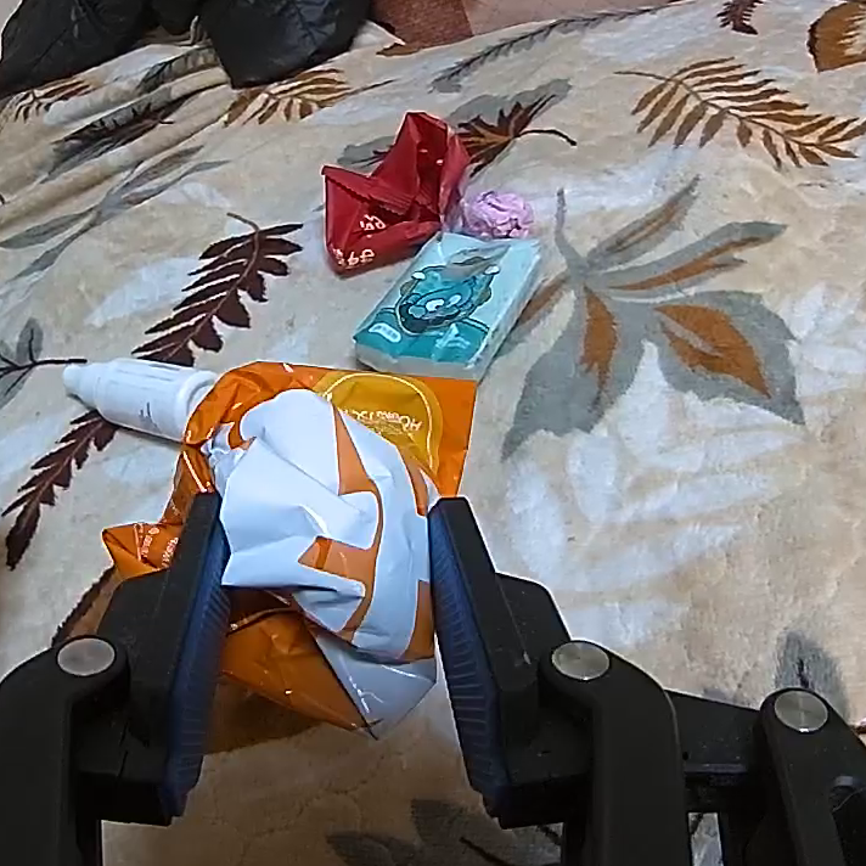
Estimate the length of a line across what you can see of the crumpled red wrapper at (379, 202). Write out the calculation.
True span ~ 8.1 cm
Endpoints: (324, 238), (464, 148)
Span in the image = sqrt((464 - 324)**2 + (238 - 148)**2) = 166 px
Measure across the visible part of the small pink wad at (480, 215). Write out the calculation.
True span ~ 3.8 cm
Endpoints: (450, 215), (533, 215)
Span in the image = 533 - 450 = 83 px
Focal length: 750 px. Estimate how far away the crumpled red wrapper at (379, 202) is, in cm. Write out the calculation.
Depth = focal length * true span / span in the image = 750 * 8.1 / 166 = 36.6 cm
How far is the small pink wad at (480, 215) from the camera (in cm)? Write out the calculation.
Depth = focal length * true span / span in the image = 750 * 3.8 / 83 = 34.3 cm
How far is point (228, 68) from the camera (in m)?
0.644
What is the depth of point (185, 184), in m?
0.503
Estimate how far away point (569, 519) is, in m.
0.210
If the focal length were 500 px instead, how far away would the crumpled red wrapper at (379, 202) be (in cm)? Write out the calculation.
Depth = focal length * true span / span in the image = 500 * 8.1 / 166 = 24.4 cm
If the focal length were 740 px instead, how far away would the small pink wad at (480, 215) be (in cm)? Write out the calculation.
Depth = focal length * true span / span in the image = 740 * 3.8 / 83 = 33.9 cm
